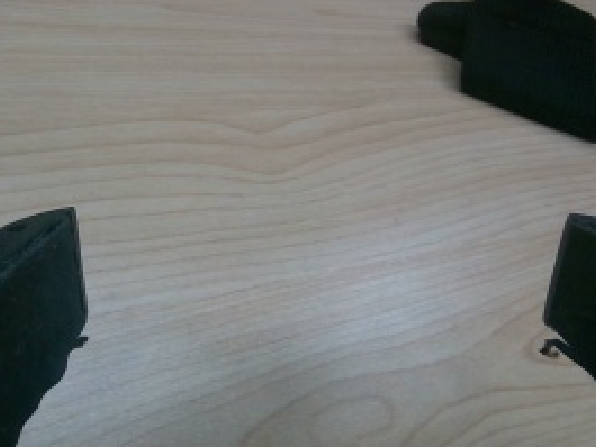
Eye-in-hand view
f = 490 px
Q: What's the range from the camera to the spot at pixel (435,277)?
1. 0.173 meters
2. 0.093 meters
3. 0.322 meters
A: 1.
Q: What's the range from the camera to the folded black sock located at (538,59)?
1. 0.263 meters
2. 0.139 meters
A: 1.
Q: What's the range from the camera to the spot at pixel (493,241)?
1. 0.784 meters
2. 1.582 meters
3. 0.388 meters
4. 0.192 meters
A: 4.
